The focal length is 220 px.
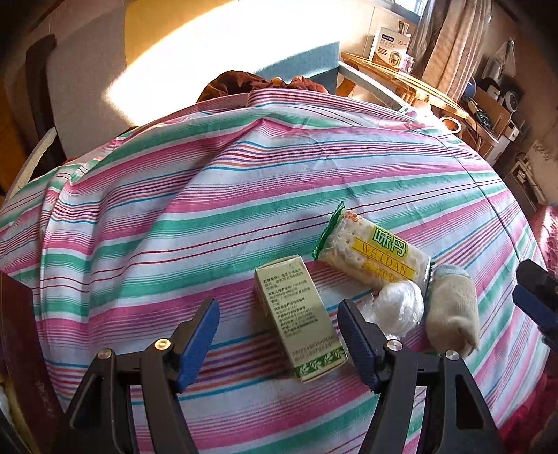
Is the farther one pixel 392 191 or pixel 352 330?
pixel 392 191

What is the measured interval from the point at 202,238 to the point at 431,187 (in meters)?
0.298

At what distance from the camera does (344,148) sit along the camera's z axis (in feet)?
0.806

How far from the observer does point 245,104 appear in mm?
242

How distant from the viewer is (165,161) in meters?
0.199

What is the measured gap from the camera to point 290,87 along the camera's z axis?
0.364 m

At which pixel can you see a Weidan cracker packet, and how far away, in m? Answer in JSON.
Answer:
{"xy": [377, 251], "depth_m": 0.154}

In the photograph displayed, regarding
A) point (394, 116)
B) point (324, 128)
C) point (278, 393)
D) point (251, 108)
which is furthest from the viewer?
point (394, 116)

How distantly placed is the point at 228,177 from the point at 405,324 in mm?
189

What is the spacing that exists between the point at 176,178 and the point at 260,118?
116 mm

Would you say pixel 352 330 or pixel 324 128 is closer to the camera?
pixel 352 330

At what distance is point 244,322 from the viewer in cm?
13.8

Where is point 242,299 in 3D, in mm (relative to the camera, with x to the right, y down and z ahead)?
(-24, 39, 145)

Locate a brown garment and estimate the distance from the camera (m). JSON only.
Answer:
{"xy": [241, 82], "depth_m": 0.373}

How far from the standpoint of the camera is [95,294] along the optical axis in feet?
0.408

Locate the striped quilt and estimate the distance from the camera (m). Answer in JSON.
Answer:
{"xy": [244, 196], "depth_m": 0.192}

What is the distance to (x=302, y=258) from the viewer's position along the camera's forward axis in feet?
0.547

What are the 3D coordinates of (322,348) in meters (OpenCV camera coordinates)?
(0.025, 0.057, 0.106)

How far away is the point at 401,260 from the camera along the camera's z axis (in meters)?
0.152

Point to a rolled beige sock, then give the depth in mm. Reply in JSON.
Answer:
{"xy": [450, 307], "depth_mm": 117}

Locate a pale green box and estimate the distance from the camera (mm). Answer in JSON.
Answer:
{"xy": [296, 321], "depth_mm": 113}

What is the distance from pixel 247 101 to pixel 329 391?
0.326 m
